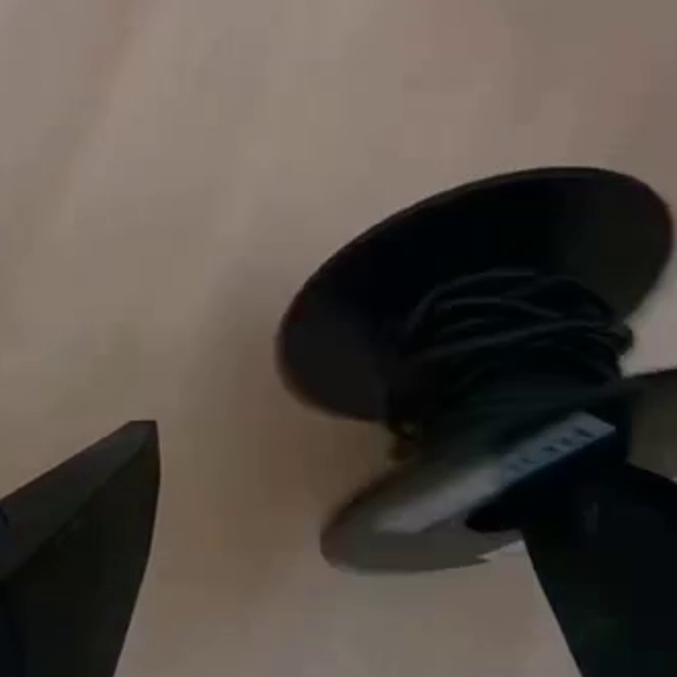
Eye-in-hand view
Query: How far sideways must you move the gripper to be aligned with the small round black spool at column 554, row 228?
Result: right by 27 mm
Query: To have my jaws aim straight at the small round black spool at column 554, row 228, which way in my camera view: up or down?
Result: up
